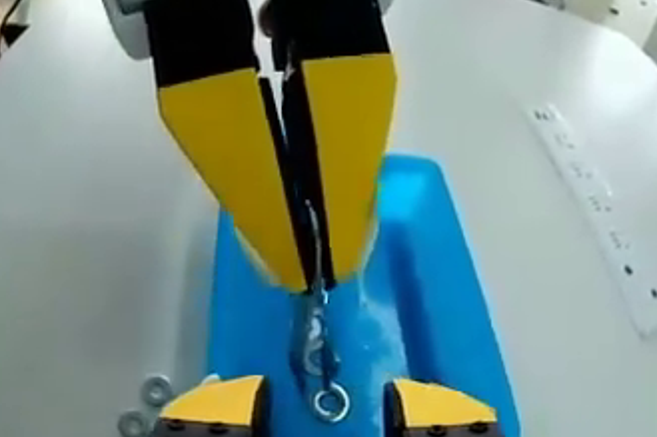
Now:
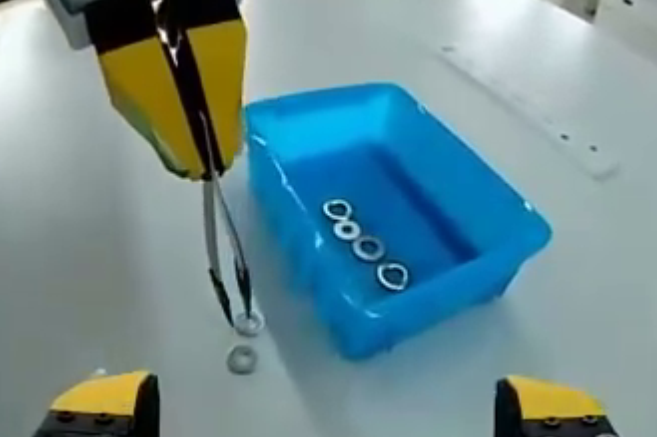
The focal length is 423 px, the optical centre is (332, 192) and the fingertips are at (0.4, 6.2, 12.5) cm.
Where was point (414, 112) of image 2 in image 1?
[444, 202]
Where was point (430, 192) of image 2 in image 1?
[428, 310]
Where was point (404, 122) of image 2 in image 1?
[431, 212]
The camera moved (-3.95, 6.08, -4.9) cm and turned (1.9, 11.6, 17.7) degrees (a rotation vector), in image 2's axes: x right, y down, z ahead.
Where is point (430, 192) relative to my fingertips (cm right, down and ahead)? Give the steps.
In image 1: (428, 310)
Lens distortion: small
With the camera's turn undone = (428, 310) rotated by (-1.9, -11.6, -17.7) degrees = (375, 300)
Disparity in y = 300 - 192 = 108 px
Pixels from centre = 300 - 192 = 108 px
Depth = (focal length · move down - pixels from centre · move ahead) / disparity = (423 · 6.08 - 108 · (-4.9)) / 108 = (2571.84 - (-529.2)) / 108 = 3101.04 / 108 = 28.7 cm
Right of the camera ≈ 6.8 cm
Down from the camera ≈ 0.0 cm
From the fingertips = (right, down, depth) - fingertips = (6.8, 0.0, 28.7) - (0.4, 6.2, 12.5) = (6.4, -6.2, 16.2) cm
Between the fingers? no
